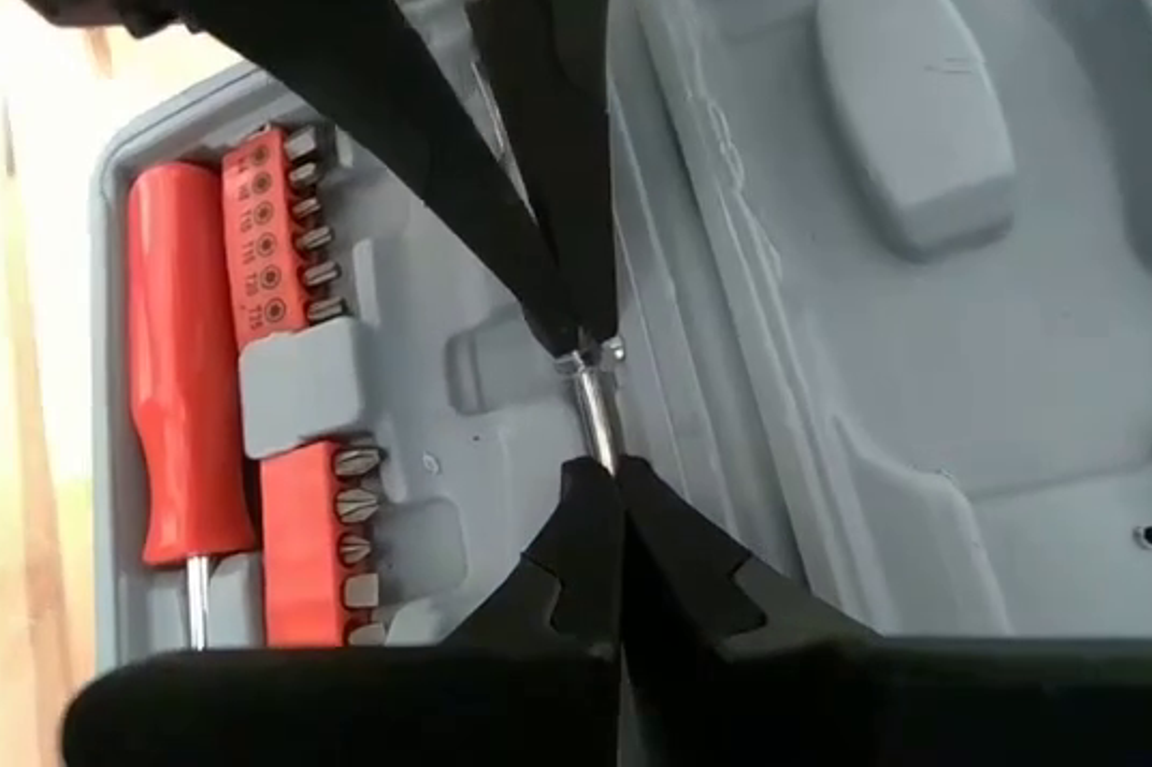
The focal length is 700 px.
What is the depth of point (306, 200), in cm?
14.5
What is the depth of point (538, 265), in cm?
10.5
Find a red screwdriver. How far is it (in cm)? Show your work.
Pixel: (173, 362)
Endpoints: (164, 163), (206, 623)
Size in pixels = √((206 − 164)² + (623 − 163)²) = 462 px
Physical size ≈ 9.6 cm
Distance from the camera = focal length × physical size ÷ size in pixels = 700 × 9.6 ÷ 462 = 14.5 cm
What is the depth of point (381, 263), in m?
0.141
